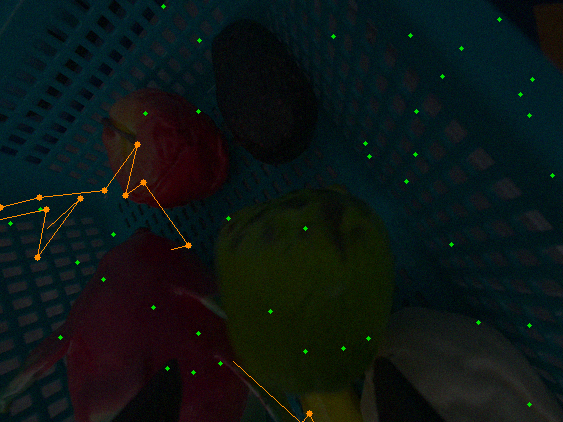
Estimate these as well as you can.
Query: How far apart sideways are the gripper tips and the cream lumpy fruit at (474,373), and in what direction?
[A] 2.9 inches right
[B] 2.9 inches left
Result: A
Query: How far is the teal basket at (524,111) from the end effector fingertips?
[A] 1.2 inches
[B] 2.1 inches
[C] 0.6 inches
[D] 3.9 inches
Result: D
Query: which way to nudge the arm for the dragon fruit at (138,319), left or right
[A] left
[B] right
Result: A
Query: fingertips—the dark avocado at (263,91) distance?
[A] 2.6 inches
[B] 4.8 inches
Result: B
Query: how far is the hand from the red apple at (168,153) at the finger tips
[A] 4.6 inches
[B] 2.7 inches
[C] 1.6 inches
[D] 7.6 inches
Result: A
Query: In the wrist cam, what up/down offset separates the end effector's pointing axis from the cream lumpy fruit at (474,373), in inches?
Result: 0.2 inches down
